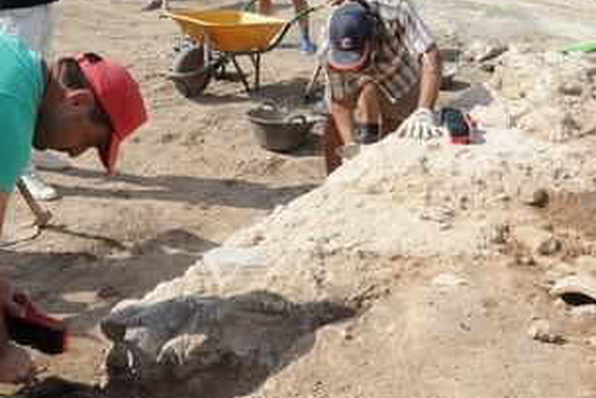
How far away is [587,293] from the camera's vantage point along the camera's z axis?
3.04 meters

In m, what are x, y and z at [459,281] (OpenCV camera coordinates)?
(0.58, 0.29, 3.10)

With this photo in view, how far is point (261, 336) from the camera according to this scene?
289 cm

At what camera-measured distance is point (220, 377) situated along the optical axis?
2831 millimetres

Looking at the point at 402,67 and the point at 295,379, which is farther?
the point at 402,67

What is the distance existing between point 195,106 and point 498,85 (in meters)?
2.20

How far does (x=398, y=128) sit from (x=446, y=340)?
2.04 metres

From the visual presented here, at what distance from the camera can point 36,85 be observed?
206 cm

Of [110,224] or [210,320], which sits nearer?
[210,320]

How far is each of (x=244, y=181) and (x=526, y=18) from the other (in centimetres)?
606

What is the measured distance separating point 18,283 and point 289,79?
374 cm

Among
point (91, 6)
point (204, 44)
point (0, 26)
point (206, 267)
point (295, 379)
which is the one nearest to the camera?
point (295, 379)

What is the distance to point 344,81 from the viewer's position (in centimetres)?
469

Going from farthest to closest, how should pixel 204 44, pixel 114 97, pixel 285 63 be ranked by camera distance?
pixel 285 63, pixel 204 44, pixel 114 97

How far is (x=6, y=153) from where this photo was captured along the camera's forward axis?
1980 millimetres

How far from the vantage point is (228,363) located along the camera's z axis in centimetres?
285

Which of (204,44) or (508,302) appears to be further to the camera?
(204,44)

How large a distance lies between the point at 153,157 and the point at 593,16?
7229 millimetres

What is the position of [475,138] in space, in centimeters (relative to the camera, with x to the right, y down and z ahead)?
(89, -30, 432)

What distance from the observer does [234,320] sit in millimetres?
2926

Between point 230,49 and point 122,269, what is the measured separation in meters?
2.58

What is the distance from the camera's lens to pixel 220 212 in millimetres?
4789

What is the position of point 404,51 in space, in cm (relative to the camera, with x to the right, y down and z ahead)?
(58, -80, 470)
